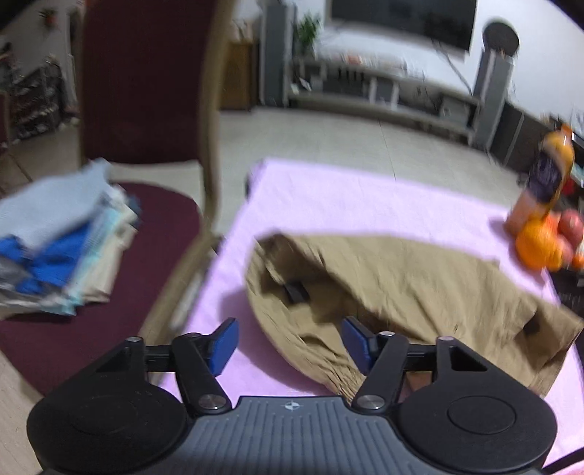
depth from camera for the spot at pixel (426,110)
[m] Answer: Approx. 1.824 m
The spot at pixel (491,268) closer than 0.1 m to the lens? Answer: No
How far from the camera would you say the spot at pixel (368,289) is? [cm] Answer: Approx. 27.6 cm
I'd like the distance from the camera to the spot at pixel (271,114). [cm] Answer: Approx. 193.2 cm
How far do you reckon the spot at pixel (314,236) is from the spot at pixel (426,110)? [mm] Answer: Approx. 2240 mm
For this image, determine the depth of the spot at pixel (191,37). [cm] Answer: Approx. 28.3 cm
